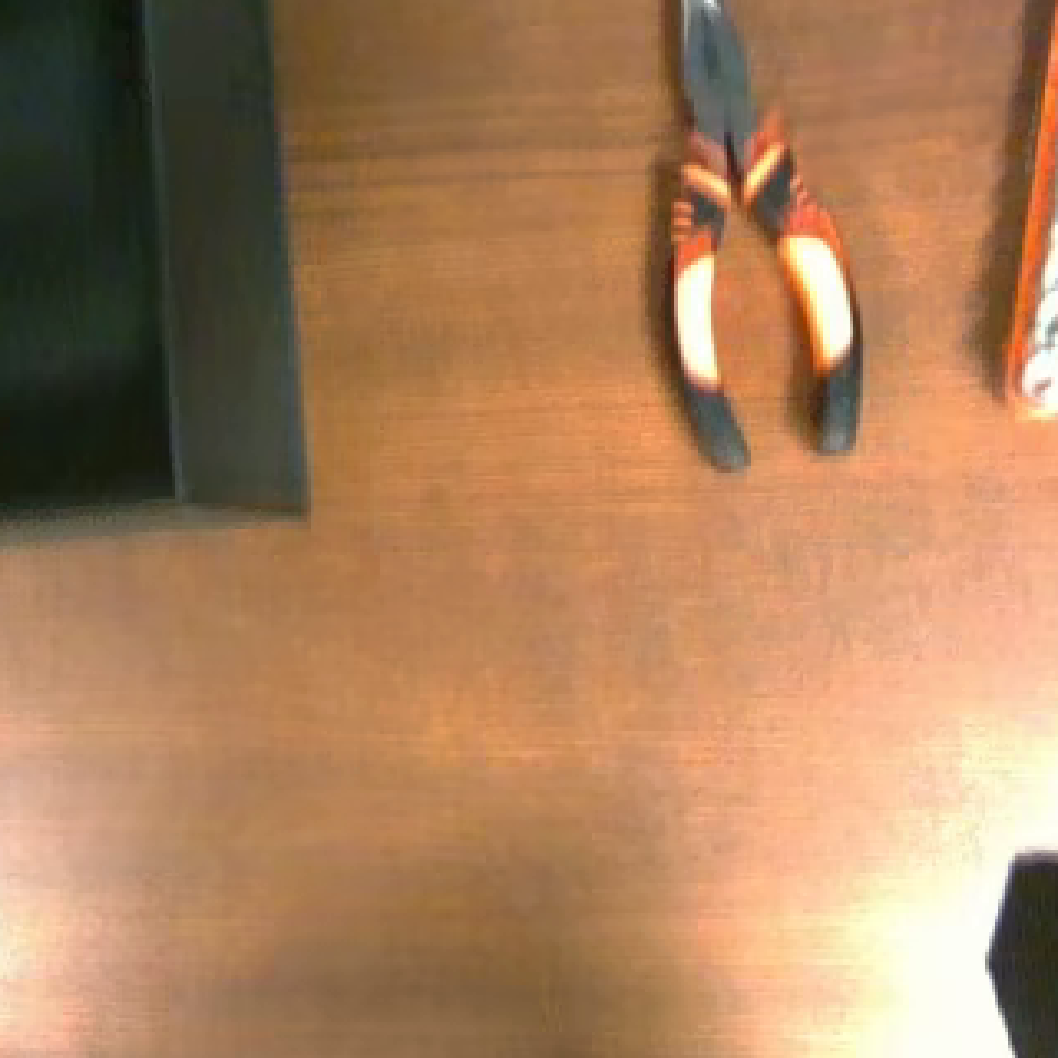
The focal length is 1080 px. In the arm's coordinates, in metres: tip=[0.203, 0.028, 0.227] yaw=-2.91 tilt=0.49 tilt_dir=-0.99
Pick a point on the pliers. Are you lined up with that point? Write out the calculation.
Pliers: pixel (738, 153)
Going straight down, the gripper lands at: (621, 648)
Error right in the image ≈ 0.035 m
Error up in the image ≈ 0.152 m
Image right, in the arm's axes = (cos(yaw), sin(yaw)) = (cos(-2.91), sin(-2.91)) = (-0.973, -0.230)
Image up, in the arm's axes = (-sin(yaw), cos(yaw)) = (0.230, -0.973)
Move = error right * image right + error up * image up = 0.035 * (-0.973, -0.230) + 0.152 * (0.230, -0.973) = (0.001, -0.156) m
New position = tip + move = (0.203, 0.028) + (0.001, -0.156) = (0.204, -0.128) m
Length of the move = sqrt(0.001^2 + (-0.156)^2) = 0.156 m
Lined up (within 0.02 m)? 0.156 >= 0.02, so no
